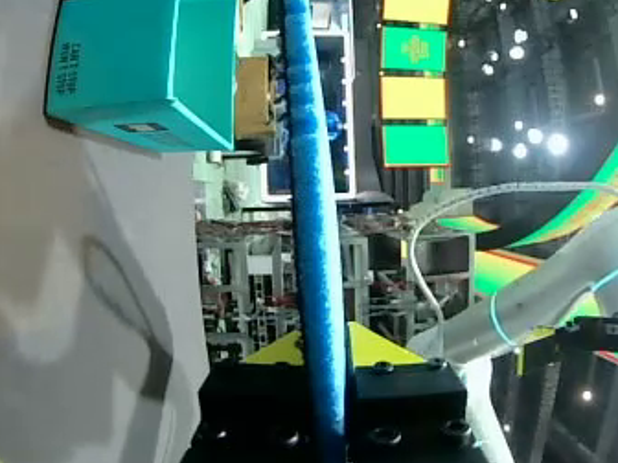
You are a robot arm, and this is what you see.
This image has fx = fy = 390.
Is pixel <247, 271> at less than 4 feet from the camera?
Answer:
no
Find the depth of pixel <164, 311>. (Unit: feet)
Answer:
2.2 feet
Pixel <503, 133> — depth (feet)?
Answer:
19.9 feet
depth from camera for pixel <427, 252>
(Unit: feet)
Answer:
8.0 feet
Measure how far pixel <503, 133> and pixel <374, 21> are from each other. (Unit: feet)
Answer:
10.4 feet
